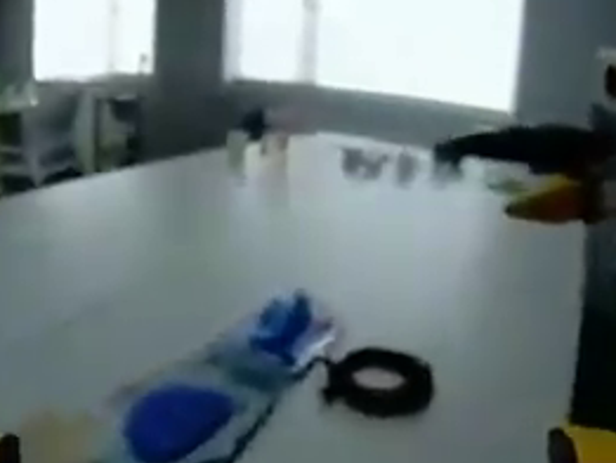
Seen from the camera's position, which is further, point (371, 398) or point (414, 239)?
point (414, 239)

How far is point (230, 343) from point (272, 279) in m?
0.217

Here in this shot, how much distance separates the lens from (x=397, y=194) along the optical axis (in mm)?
1269

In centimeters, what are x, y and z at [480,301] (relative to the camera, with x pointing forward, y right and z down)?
(73.1, 26.4, 10.6)

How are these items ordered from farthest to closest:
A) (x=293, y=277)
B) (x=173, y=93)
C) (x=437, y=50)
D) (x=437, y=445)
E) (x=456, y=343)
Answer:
(x=173, y=93) > (x=437, y=50) > (x=293, y=277) > (x=456, y=343) > (x=437, y=445)

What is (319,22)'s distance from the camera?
8.549 feet

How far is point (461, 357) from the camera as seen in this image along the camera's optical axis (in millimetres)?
581

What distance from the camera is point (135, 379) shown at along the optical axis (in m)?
0.493

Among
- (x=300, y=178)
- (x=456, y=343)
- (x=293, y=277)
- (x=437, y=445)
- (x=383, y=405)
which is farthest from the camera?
(x=300, y=178)

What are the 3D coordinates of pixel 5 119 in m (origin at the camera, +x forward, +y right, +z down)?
(2.914, -2.050, -0.769)

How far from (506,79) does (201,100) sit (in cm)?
189.9

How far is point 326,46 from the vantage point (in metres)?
2.629

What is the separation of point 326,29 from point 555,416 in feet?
8.214

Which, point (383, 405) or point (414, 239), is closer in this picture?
point (383, 405)

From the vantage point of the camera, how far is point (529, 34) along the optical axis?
2.048 metres

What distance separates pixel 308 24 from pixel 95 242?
2195 mm

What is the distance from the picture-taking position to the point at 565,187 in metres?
0.277

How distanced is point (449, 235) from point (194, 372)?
2.197ft

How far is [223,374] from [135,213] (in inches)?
23.02

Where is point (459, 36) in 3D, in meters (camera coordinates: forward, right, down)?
(2.254, 0.753, -0.946)

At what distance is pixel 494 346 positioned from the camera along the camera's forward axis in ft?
2.001

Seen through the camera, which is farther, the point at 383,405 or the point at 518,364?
the point at 518,364

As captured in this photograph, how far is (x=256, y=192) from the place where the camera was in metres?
1.195
